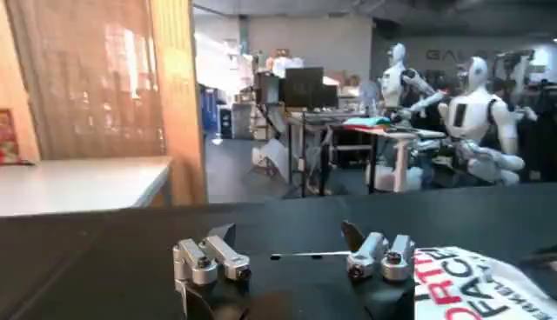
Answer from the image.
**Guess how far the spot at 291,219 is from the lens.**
Around 58.5 centimetres.

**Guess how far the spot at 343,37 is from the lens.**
Around 601.4 centimetres.

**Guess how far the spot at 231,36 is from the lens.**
Around 599.9 centimetres.

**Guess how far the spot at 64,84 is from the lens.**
Around 126.6 centimetres.

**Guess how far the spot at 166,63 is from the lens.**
Around 118.5 centimetres.

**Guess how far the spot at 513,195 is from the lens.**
Around 67.7 centimetres.

